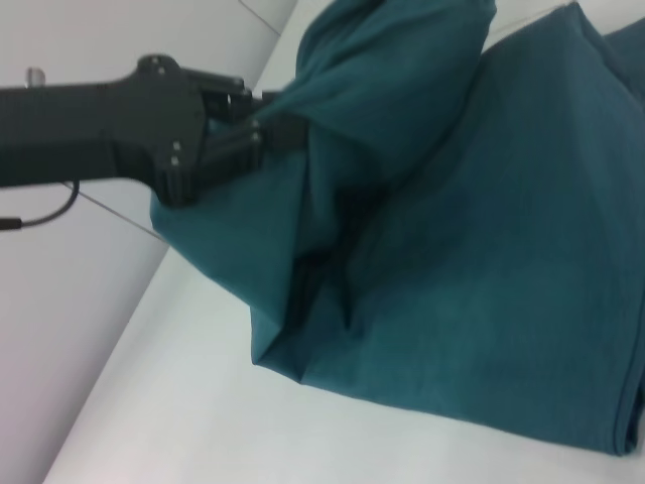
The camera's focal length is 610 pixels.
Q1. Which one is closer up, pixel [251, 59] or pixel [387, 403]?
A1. Pixel [387, 403]

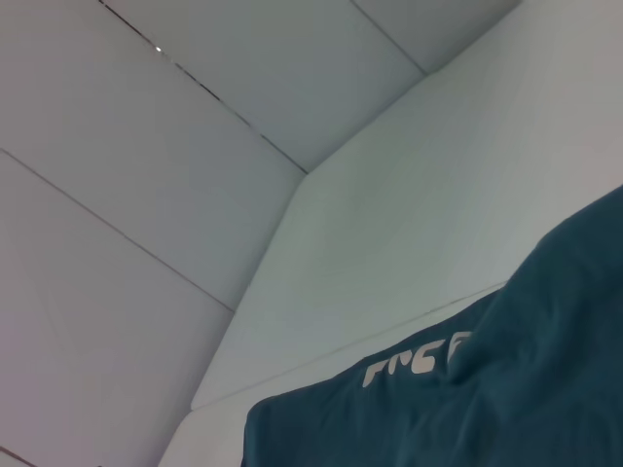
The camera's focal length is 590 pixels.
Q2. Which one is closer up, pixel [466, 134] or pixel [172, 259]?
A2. Pixel [466, 134]

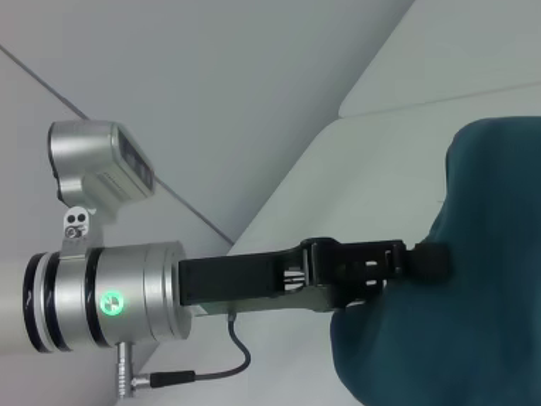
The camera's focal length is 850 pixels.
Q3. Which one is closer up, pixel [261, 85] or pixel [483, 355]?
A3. Pixel [483, 355]

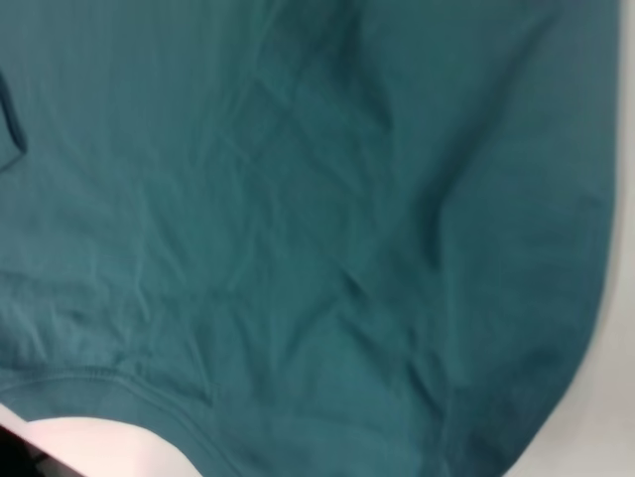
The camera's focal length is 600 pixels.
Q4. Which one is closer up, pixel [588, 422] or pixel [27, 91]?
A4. Pixel [588, 422]

